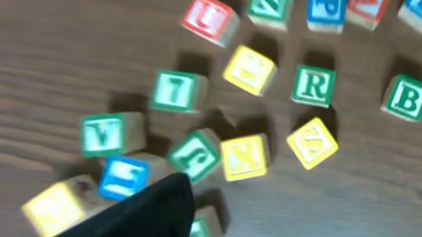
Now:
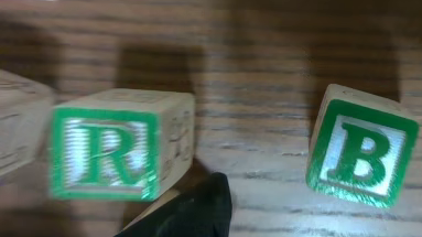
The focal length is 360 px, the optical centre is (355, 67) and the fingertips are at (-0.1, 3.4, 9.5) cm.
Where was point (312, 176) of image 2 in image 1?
[388, 105]
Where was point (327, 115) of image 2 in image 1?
[396, 81]
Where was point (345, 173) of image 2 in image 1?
[401, 105]
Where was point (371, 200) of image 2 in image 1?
[410, 118]
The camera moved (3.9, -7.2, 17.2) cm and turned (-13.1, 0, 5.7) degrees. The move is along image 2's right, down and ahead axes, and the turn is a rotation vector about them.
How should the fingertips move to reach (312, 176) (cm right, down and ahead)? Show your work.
Match in image 1: (388, 105)
Lens distortion: small
Corrected for the turn = (388, 105) rotated by (13.1, 0, -5.7) degrees = (388, 19)
Shift in y = 19 − 176 = -157 px
Pixels from centre = 19 − 67 = -48 px
Depth = (focal length × move down − pixels from centre × move ahead) / shift = (360 × (-7.2) − (-48) × 17.2) / (-157) = (-2592 − (-825.6)) / (-157) = -1766.4 / (-157) = 11.3 cm
Right of the camera = (x − centre x) × depth / focal length = (312 − 355) × 11.3 / 360 = -1.3 cm
Down from the camera = (y − centre y) × depth / focal length = (176 − 67) × 11.3 / 360 = 3.4 cm
Offset = (right, down, depth) − fingertips = (-1.3, 3.4, 11.3) − (-0.1, 3.4, 9.5) = (-1.2, 0.0, 1.8) cm
Is that point where the fingertips would close? maybe
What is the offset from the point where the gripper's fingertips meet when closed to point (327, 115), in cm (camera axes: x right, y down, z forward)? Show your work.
Match in image 1: (396, 81)
Lens distortion: small
Corrected for the turn = (396, 81) rotated by (13.1, 0, -5.7) degrees = (394, -6)
Shift in y = -6 − 115 = -121 px
Pixels from centre = -6 − 67 = -73 px
Depth = (focal length × move down − pixels from centre × move ahead) / shift = (360 × (-7.2) − (-73) × 17.2) / (-121) = (-2592 − (-1255.6)) / (-121) = -1336.4 / (-121) = 11.0 cm
Right of the camera = (x − centre x) × depth / focal length = (327 − 355) × 11.0 / 360 = -0.9 cm
Down from the camera = (y − centre y) × depth / focal length = (115 − 67) × 11.0 / 360 = 1.5 cm
Offset = (right, down, depth) − fingertips = (-0.9, 1.5, 11.0) − (-0.1, 3.4, 9.5) = (-0.8, -1.9, 1.5) cm
Is that point where the fingertips would close? no
